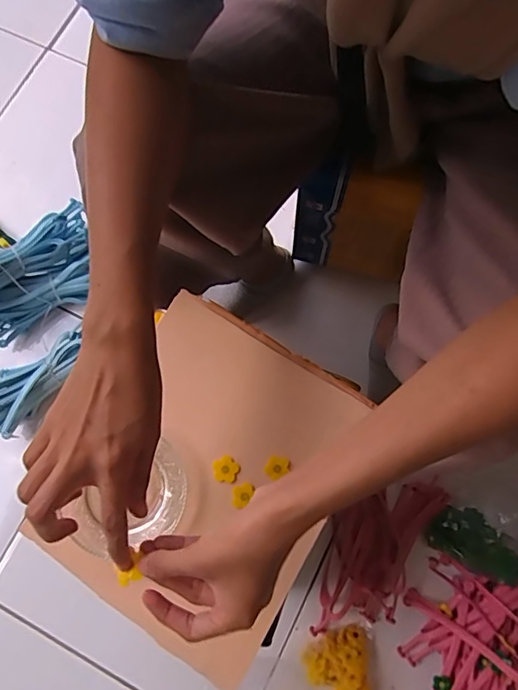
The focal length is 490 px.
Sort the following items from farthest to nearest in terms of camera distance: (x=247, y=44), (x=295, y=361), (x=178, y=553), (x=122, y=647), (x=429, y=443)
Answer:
1. (x=122, y=647)
2. (x=295, y=361)
3. (x=247, y=44)
4. (x=178, y=553)
5. (x=429, y=443)

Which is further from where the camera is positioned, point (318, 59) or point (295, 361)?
point (295, 361)

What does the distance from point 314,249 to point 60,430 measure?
17.81 inches

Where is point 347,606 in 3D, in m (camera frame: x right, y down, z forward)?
(0.112, 0.331, 0.625)

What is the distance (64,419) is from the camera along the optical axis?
0.319 metres

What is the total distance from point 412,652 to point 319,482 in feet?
1.586

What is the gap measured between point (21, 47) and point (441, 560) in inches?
51.40

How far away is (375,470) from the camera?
11.27 inches

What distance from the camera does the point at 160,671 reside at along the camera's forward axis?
582 mm

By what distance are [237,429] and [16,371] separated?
38.1 cm

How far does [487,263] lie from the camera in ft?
1.192

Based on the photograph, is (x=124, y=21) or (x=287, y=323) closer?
(x=124, y=21)

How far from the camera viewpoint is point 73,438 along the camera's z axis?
1.024 ft

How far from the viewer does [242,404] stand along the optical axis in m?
0.476

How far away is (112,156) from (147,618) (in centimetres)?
38.1

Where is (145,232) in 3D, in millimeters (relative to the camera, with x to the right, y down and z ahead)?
(-76, -75, 328)

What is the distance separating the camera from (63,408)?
0.322 m

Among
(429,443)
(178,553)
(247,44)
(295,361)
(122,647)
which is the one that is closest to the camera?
(429,443)

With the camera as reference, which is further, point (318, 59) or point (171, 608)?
point (318, 59)

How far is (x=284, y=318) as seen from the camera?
0.736 m

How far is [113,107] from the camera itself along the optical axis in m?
0.316

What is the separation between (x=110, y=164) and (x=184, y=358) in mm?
208

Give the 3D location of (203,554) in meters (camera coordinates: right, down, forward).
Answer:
(-0.035, 0.132, 0.310)
